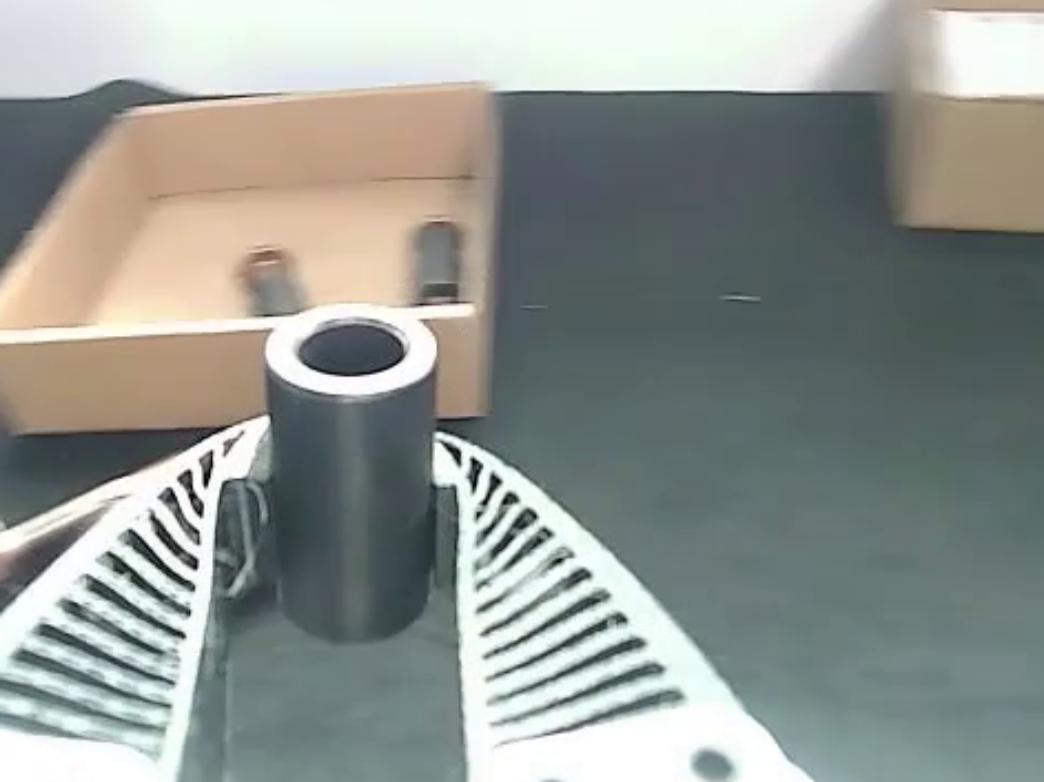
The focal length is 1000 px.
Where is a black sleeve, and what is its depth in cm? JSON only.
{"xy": [349, 488], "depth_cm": 11.6}
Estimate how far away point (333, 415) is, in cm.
11.1
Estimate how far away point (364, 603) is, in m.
0.124
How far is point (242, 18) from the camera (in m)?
0.509
